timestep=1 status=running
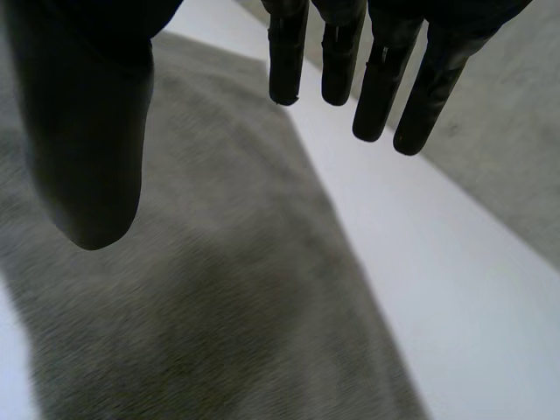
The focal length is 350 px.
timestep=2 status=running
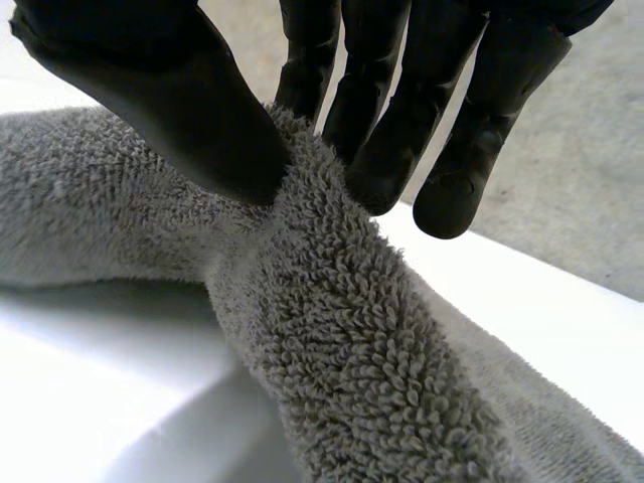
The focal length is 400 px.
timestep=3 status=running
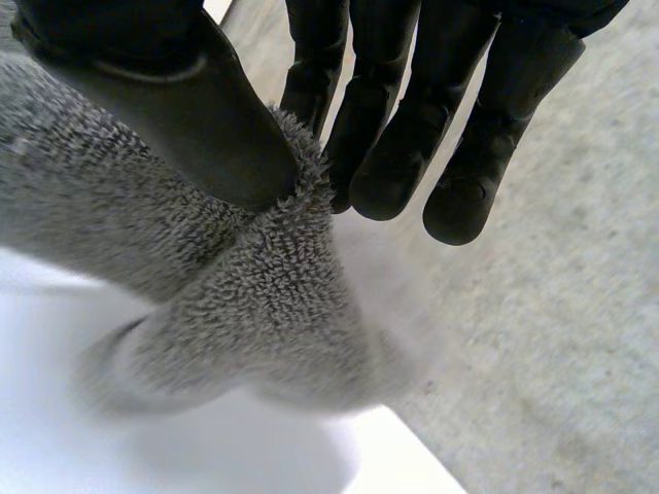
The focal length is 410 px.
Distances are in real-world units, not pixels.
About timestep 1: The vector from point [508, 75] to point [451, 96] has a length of 88 mm.
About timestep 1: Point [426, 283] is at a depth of 424 mm.
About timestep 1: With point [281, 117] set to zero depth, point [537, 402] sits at -146 mm.
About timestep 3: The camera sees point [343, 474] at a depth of 502 mm.
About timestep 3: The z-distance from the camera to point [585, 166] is 524 mm.
